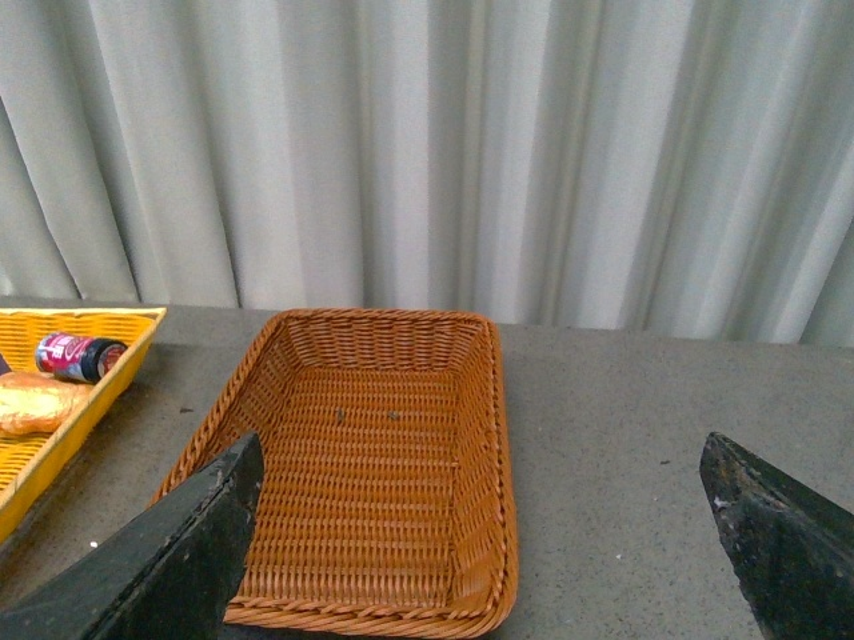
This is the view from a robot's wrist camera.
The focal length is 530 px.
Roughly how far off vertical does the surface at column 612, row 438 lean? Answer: Roughly 90°
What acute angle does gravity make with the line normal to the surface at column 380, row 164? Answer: Roughly 89°
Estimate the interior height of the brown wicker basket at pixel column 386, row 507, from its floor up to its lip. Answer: Roughly 54mm
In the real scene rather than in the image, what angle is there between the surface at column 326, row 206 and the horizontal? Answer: Roughly 87°
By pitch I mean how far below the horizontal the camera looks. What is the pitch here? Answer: Roughly 29°
